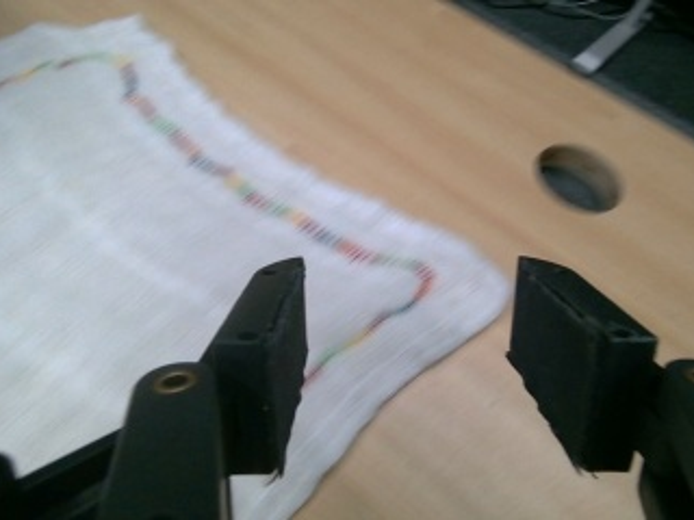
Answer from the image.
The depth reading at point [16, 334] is 17.8 centimeters.
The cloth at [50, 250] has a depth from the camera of 19.8 centimeters.
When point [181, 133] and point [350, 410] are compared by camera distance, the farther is point [181, 133].
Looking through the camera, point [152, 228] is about 20.8 centimeters away.
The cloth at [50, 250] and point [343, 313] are 12.2 centimeters apart.
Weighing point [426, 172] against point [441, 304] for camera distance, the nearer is point [441, 304].
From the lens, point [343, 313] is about 19.7 centimeters away.
